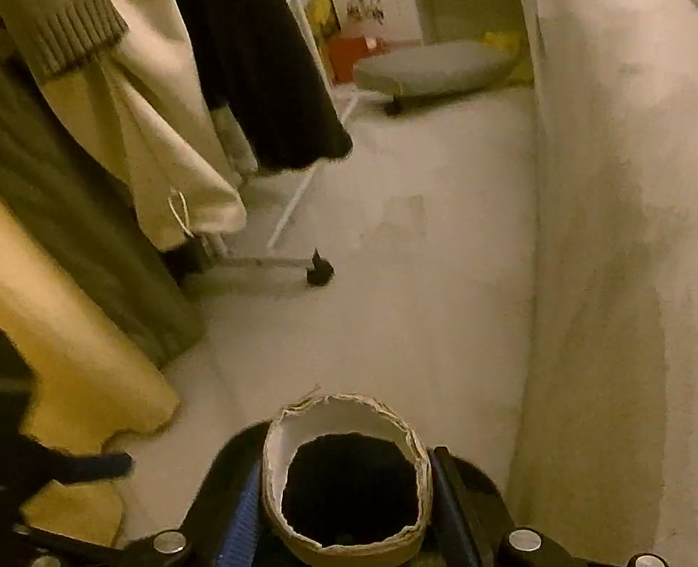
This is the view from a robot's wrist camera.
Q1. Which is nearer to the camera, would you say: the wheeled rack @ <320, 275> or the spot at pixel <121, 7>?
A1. the spot at pixel <121, 7>

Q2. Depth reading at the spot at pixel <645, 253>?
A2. 0.186 m

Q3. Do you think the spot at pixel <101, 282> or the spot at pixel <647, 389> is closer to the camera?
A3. the spot at pixel <647, 389>

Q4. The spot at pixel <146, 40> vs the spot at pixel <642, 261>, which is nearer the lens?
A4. the spot at pixel <642, 261>

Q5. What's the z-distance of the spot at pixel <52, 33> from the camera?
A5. 0.227 m

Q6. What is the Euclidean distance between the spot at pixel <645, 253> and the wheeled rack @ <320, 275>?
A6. 0.619 m

